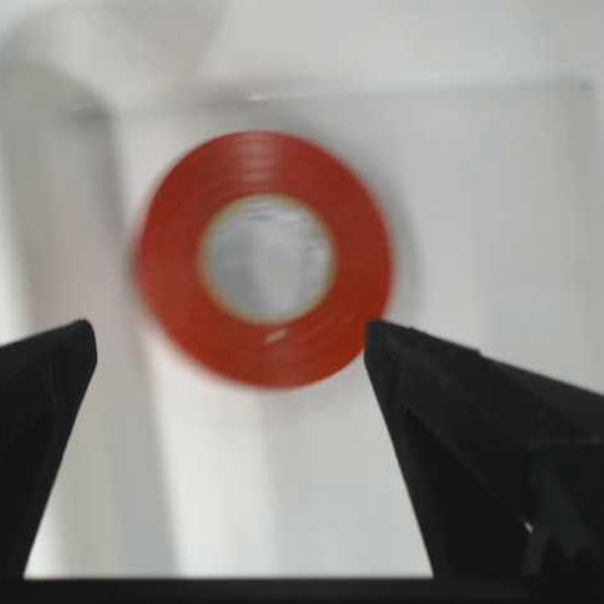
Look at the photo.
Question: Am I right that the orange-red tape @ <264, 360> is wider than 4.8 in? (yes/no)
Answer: No

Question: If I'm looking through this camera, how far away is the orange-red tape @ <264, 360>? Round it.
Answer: Roughly 23 cm

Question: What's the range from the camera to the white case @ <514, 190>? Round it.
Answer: Roughly 26 cm

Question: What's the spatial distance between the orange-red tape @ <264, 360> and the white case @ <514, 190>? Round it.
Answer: Roughly 10 cm

